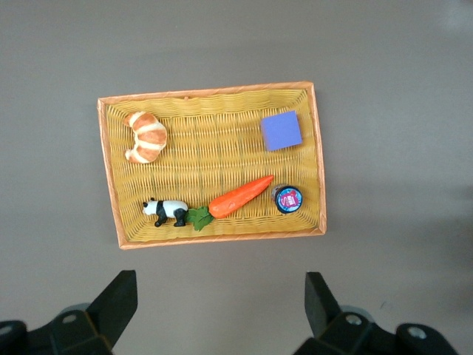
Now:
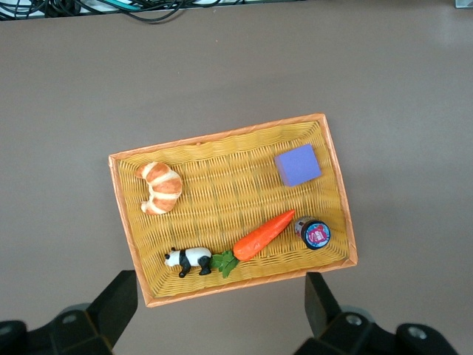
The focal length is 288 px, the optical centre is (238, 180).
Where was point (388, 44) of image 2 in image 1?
[390, 22]
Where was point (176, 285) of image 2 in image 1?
[150, 233]
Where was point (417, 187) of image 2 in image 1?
[397, 170]
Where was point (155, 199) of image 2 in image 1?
[139, 147]
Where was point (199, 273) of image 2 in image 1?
[174, 224]
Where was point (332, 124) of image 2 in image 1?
[321, 96]
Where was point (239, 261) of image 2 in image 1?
[213, 218]
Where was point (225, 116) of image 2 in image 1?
[218, 76]
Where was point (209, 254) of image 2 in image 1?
[185, 208]
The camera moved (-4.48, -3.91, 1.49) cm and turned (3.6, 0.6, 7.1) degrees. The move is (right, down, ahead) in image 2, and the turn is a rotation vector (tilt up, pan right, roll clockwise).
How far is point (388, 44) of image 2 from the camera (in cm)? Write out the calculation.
In image 1: (390, 22)
Lens distortion: small
With the camera's turn undone = (390, 22) rotated by (-3.6, -0.6, -7.1) degrees = (362, 29)
Parallax in x = 362 − 388 = -26 px
Pixels from centre = 362 − 238 = 124 px
Depth = (focal length × move right − pixels from centre × move ahead) ÷ parallax = (288 × (-4.48) − 124 × 1.49) ÷ (-26) = (-1290.24 − 184.76) ÷ (-26) = -1475 ÷ (-26) = 56.7 cm
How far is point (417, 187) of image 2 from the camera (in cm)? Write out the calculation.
In image 1: (397, 170)
Lens distortion: small
With the camera's turn undone = (397, 170) rotated by (-3.6, -0.6, -7.1) degrees = (391, 169)
Parallax in x = 391 − 417 = -26 px
Pixels from centre = 391 − 238 = 153 px
Depth = (focal length × move right − pixels from centre × move ahead) ÷ parallax = (288 × (-4.48) − 153 × 1.49) ÷ (-26) = (-1290.24 − 227.97) ÷ (-26) = -1518.21 ÷ (-26) = 58.4 cm
